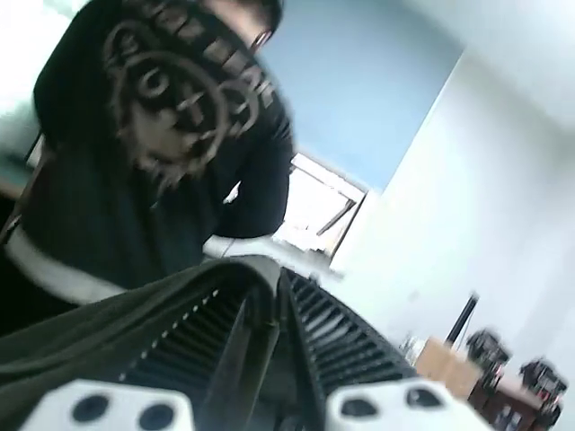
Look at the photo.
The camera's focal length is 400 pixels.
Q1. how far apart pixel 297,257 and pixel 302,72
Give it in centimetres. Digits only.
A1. 127

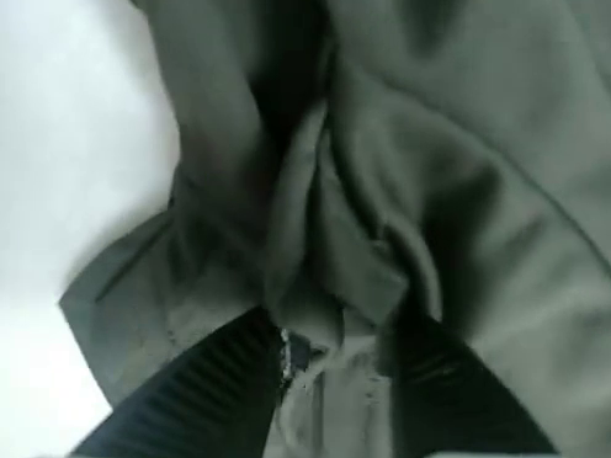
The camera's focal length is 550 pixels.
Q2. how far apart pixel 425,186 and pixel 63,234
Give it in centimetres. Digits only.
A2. 8

